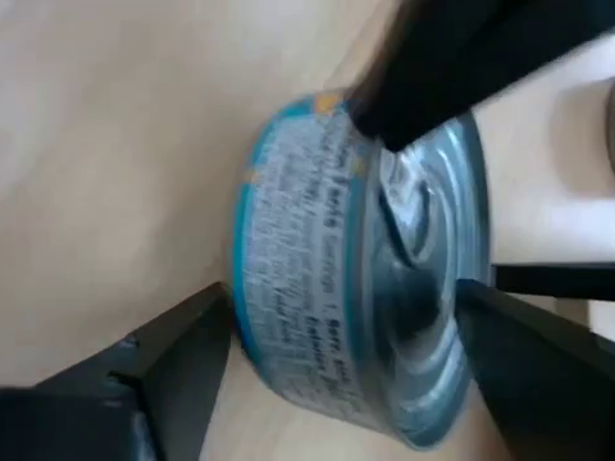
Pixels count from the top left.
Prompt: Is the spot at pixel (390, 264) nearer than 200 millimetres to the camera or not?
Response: Yep

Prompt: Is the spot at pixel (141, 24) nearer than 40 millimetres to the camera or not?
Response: Nope

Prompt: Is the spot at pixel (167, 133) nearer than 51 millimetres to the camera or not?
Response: Nope

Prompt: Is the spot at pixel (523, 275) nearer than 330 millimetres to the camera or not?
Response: Yep

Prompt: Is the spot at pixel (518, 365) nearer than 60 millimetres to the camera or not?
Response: Nope

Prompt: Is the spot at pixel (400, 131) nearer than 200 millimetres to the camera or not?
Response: Yep

